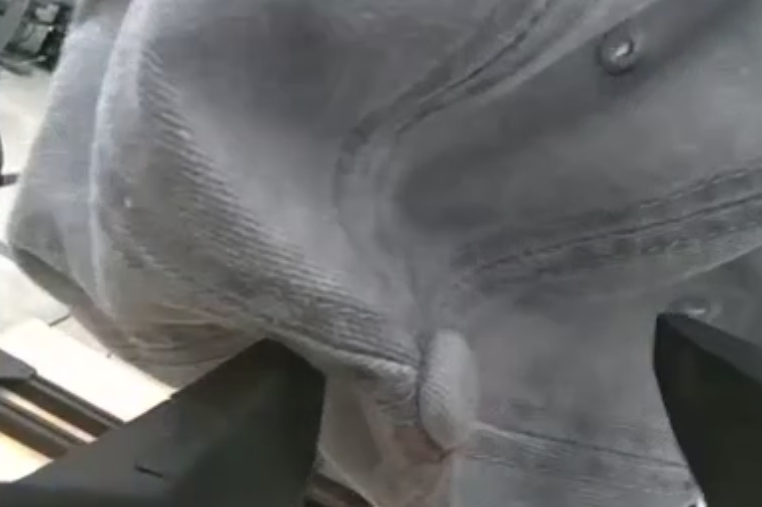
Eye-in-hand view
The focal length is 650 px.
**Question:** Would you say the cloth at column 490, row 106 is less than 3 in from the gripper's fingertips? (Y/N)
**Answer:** Y

